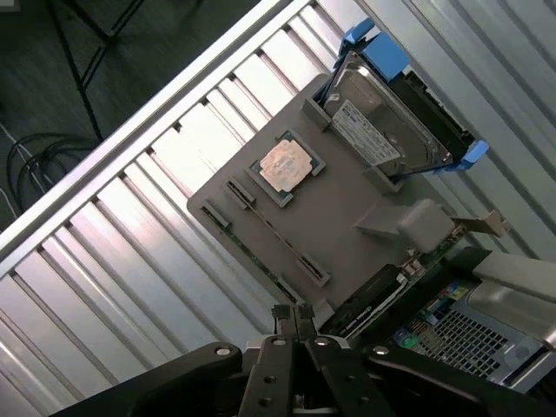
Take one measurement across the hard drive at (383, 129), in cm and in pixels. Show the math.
Actual span ≈ 10.1 cm
Endpoints: (333, 77), (423, 170)
Span in the image = √((423 - 333)² + (170 - 77)²) = 129 px
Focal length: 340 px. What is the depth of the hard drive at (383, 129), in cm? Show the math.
Depth = focal length × actual span / span in the image = 340 × 10.1 / 129 = 26.6 cm
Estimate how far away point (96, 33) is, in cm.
113.2
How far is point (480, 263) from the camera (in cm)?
32.1
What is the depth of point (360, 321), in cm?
29.6
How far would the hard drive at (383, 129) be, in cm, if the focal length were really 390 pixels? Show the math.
Depth = focal length × actual span / span in the image = 390 × 10.1 / 129 = 30.5 cm
